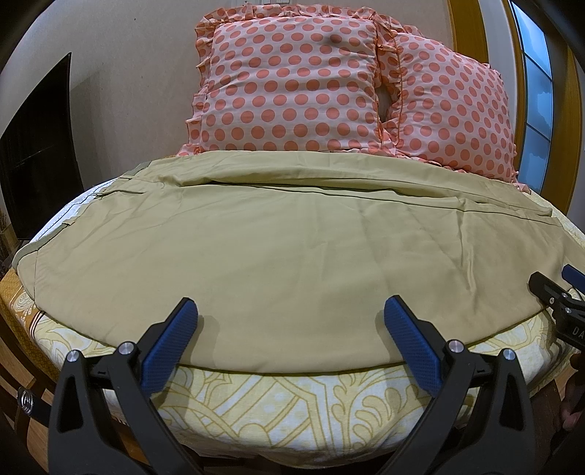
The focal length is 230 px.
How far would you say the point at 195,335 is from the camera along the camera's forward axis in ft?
0.33

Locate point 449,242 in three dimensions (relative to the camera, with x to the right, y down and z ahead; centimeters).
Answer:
(14.0, 0.3, 16.3)

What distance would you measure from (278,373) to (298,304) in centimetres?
3.9

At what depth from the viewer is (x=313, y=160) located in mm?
300

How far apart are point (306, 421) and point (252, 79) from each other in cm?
53.1

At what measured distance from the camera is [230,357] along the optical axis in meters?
0.09

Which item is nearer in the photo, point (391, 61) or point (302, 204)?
point (302, 204)

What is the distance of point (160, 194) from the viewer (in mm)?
256

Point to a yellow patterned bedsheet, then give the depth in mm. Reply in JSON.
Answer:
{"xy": [292, 409], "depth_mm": 74}

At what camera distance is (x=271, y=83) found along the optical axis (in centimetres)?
38.8

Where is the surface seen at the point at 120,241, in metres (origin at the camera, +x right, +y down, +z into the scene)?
(-0.164, 0.003, 0.169)

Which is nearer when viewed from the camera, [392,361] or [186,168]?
[392,361]

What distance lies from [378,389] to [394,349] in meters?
0.02

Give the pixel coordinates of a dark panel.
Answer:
(36, 146)

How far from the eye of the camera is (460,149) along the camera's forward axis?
368 mm

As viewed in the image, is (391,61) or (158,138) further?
(158,138)

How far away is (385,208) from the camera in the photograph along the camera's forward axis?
0.708 ft

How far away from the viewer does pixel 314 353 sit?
94 mm
